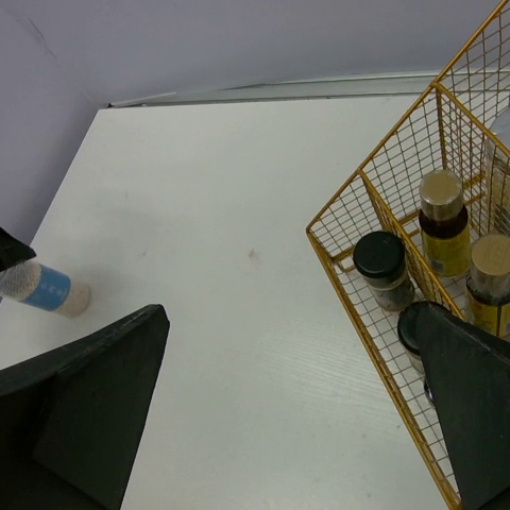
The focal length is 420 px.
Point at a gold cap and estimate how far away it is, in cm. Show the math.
Position in the image: (440, 190)
Edges: (441, 171), (441, 220)
Size in pixels = 220 - 171 = 49 px
Real size ≈ 3.4 cm
Depth = focal length * real size / size in pixels = 420 * 3.4 / 49 = 29.1 cm
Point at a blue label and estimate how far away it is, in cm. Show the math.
Position in the image: (51, 292)
Edges: (40, 307), (59, 272)
Size in pixels = sqrt((59 - 40)^2 + (307 - 272)^2) = 40 px
Real size ≈ 5.5 cm
Depth = focal length * real size / size in pixels = 420 * 5.5 / 40 = 57.8 cm
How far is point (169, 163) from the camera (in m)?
0.701
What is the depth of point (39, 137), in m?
0.802
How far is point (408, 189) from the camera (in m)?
0.505
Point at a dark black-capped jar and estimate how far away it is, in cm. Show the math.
Position in the image: (379, 252)
Edges: (367, 282), (404, 259)
Size in pixels = sqrt((404 - 367)^2 + (282 - 259)^2) = 44 px
Real size ≈ 3.5 cm
Depth = focal length * real size / size in pixels = 420 * 3.5 / 44 = 33.4 cm
